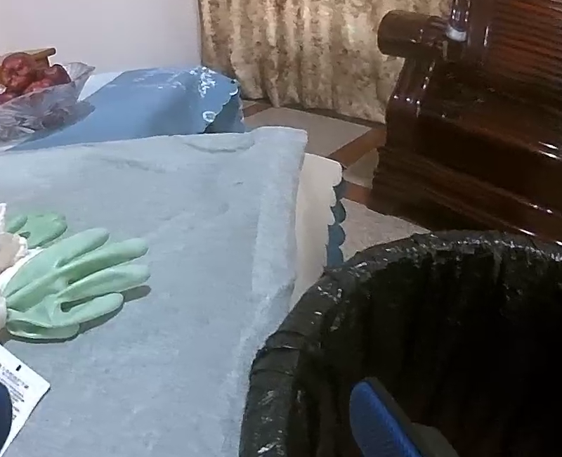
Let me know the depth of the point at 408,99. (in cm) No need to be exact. I'd say 119 centimetres.
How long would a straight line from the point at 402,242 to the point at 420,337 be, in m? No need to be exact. It's about 0.08 metres.
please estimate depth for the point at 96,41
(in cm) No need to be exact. Looks like 188 centimetres.
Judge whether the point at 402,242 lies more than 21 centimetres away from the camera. Yep
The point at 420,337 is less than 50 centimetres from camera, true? Yep
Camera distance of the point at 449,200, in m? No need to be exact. 1.19 metres or so.
